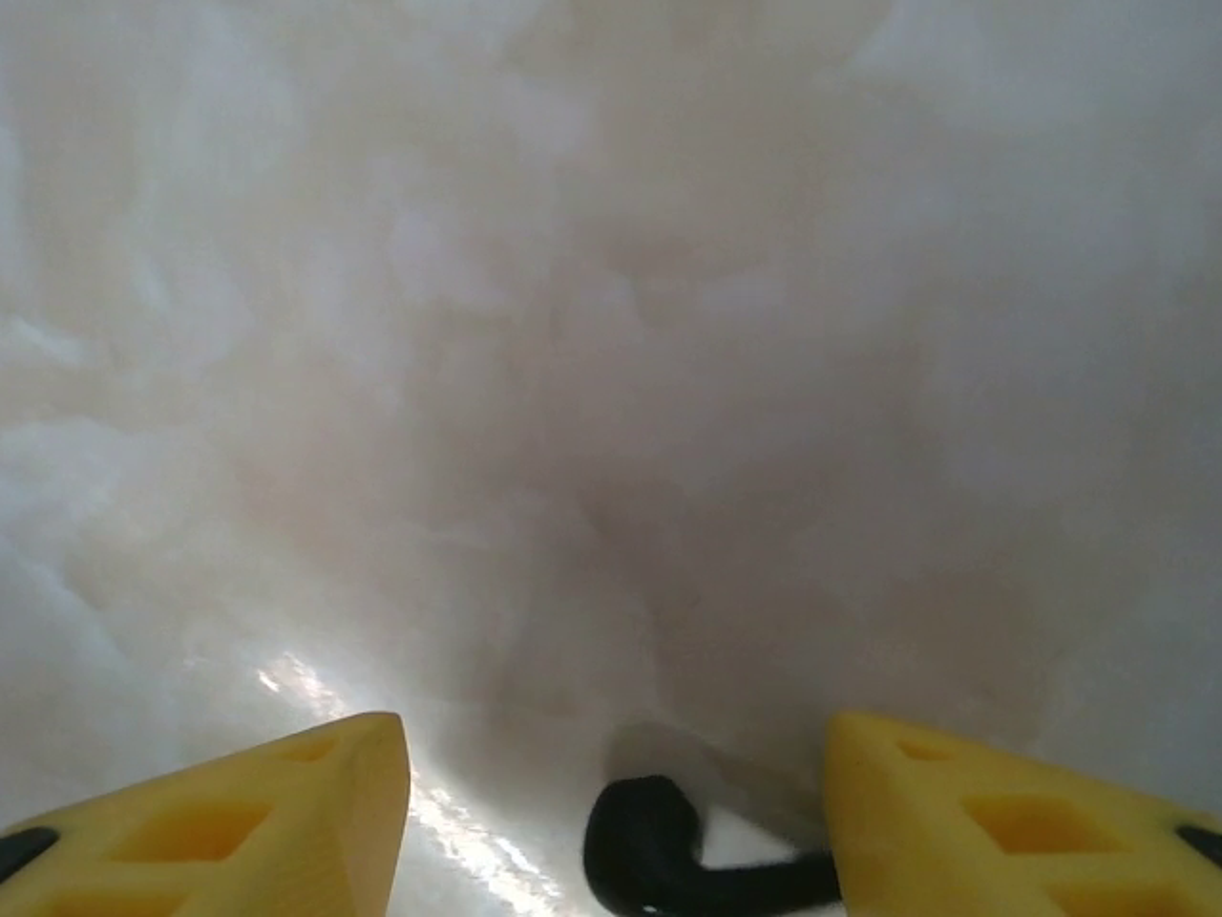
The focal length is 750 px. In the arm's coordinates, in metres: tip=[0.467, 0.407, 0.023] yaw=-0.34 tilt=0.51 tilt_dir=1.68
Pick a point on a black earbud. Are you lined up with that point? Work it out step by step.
Black earbud: at (661, 860)
Going straight down, the gripper lands at: (626, 734)
Error right in the picture ~ 0.006 m
Error up in the picture ~ -0.012 m
Picture right, in the arm's axes = (cos(yaw), sin(yaw)) = (cos(-0.34), sin(-0.34)) = (0.943, -0.333)
Picture up, in the arm's axes = (-sin(yaw), cos(yaw)) = (0.333, 0.943)
Move = error right * picture right + error up * picture up = 0.006 * (0.943, -0.333) + (-0.012) * (0.333, 0.943) = (0.002, -0.013) m
New position = tip + move = (0.467, 0.407) + (0.002, -0.013) = (0.469, 0.394) m
Distance to move = sqrt(0.002**2 + (-0.013)**2) = 0.013 m
Lined up (within 0.02 m)? 0.013 < 0.02, so yes
